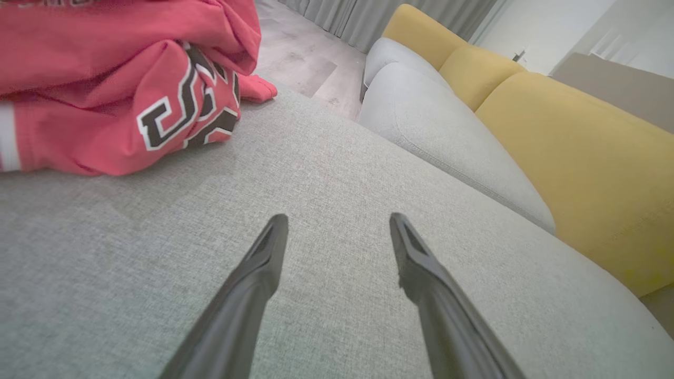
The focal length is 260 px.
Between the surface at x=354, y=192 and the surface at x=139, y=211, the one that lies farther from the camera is the surface at x=354, y=192.
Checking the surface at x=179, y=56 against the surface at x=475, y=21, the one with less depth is the surface at x=179, y=56.
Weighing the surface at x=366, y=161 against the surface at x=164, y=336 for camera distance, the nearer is the surface at x=164, y=336.
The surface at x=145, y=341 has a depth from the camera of 11 centimeters.
